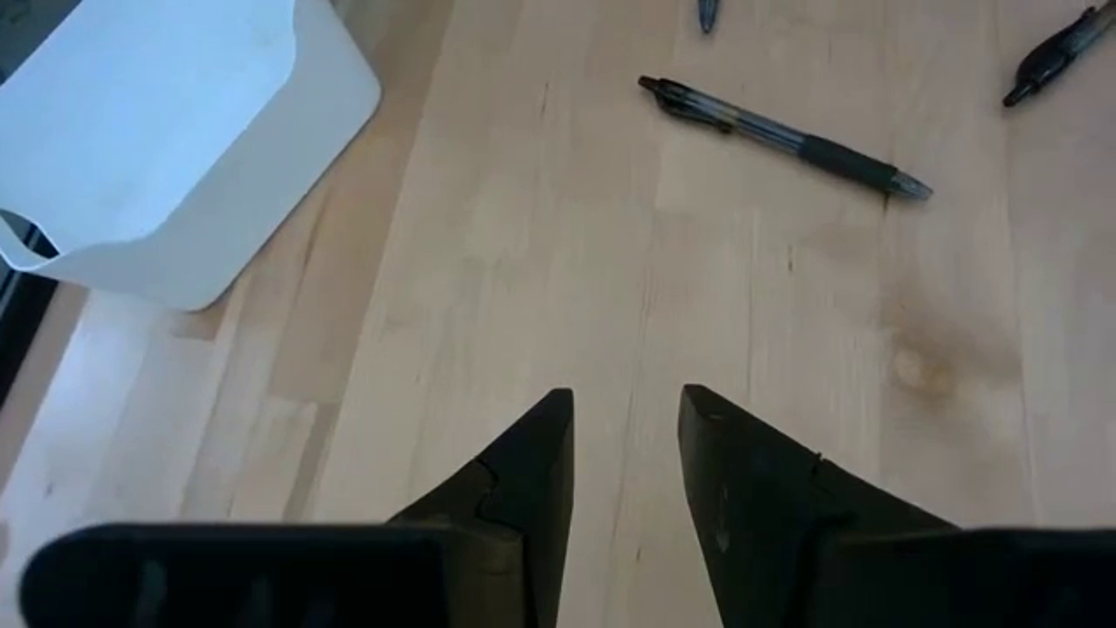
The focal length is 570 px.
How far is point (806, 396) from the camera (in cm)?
21.9
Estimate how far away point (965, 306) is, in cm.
21.3
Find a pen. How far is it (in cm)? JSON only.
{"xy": [684, 102], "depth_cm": 27.1}
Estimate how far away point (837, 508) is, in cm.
6.2
